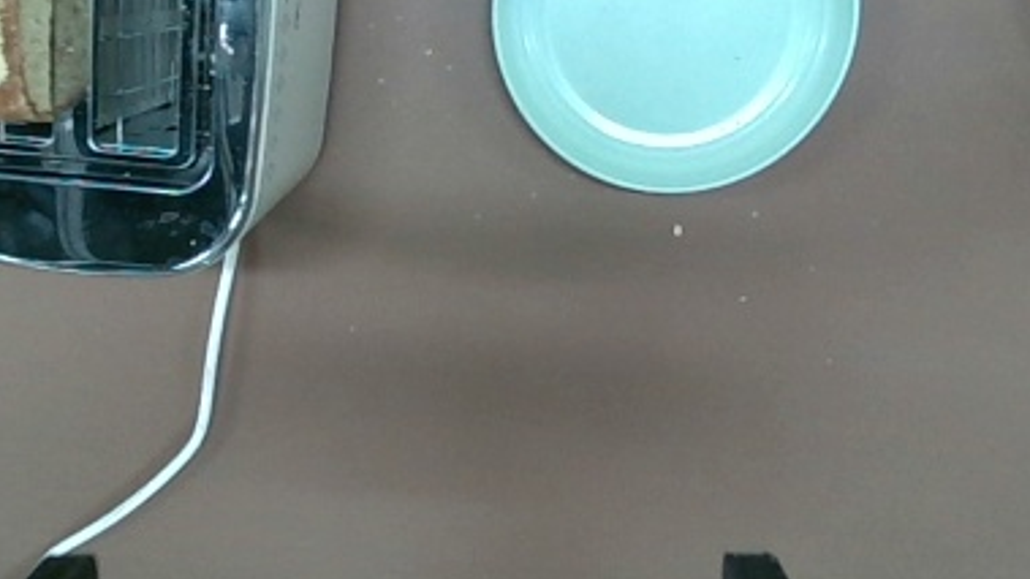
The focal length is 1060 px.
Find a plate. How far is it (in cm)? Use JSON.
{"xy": [675, 1], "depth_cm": 58.8}
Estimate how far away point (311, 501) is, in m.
0.663
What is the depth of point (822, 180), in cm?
61.2
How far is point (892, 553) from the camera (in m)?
0.657
